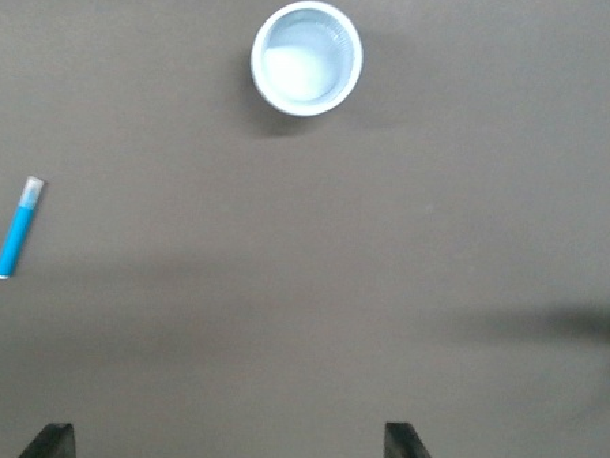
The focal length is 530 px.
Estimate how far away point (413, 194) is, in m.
0.561
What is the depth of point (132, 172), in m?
0.578
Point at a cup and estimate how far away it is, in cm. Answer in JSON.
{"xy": [307, 55], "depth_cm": 52.3}
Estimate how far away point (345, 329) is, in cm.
61.2
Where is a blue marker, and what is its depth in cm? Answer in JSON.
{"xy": [3, 270], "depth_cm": 61.8}
